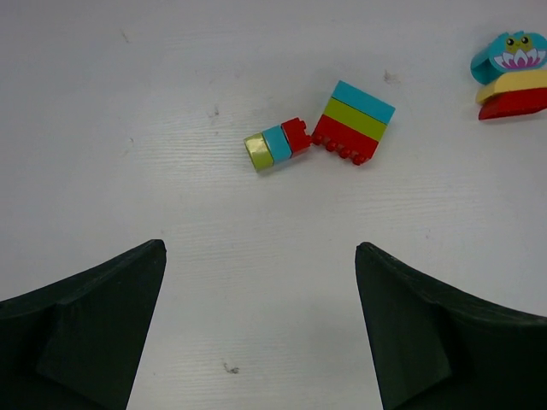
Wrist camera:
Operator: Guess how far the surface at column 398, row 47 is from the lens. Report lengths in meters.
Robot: about 0.364 m
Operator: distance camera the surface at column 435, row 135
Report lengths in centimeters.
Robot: about 36.0 cm
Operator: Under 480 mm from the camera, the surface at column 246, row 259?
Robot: yes
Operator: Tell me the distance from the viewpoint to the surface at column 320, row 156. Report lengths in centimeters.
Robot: about 35.8 cm
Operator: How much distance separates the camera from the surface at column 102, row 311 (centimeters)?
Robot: about 9.6 cm
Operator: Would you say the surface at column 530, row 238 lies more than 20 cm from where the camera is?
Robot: yes
